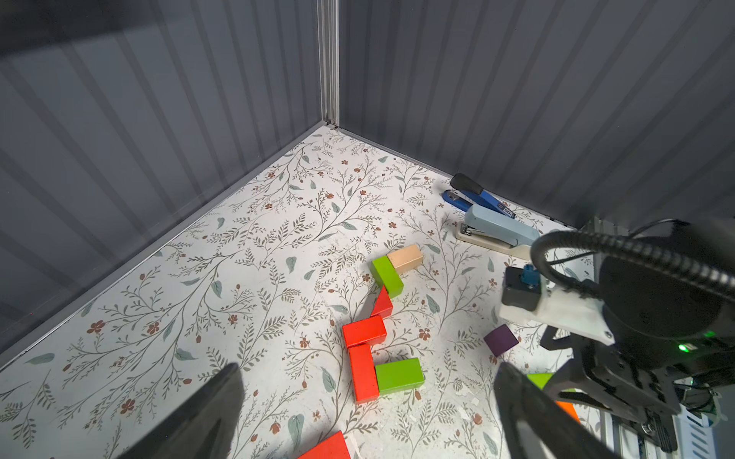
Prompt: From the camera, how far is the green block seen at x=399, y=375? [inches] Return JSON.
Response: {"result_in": 13.1}

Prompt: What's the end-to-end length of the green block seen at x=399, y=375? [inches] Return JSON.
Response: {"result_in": 2.3}

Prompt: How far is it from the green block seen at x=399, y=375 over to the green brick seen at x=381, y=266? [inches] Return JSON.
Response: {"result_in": 6.1}

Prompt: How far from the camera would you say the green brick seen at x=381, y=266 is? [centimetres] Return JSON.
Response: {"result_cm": 43.0}

